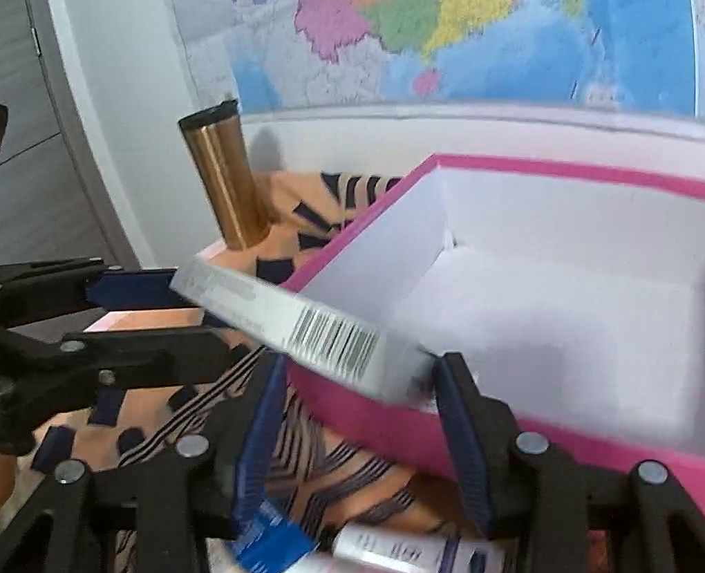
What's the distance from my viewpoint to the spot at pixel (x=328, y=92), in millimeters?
499mm

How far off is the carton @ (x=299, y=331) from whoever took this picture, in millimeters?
133mm

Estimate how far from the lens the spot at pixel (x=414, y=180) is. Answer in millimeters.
365mm

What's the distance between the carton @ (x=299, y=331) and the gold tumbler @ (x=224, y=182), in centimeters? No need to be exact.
44cm

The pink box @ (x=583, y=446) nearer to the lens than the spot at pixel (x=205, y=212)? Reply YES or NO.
YES

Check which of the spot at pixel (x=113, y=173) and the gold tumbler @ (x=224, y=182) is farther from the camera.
the spot at pixel (x=113, y=173)

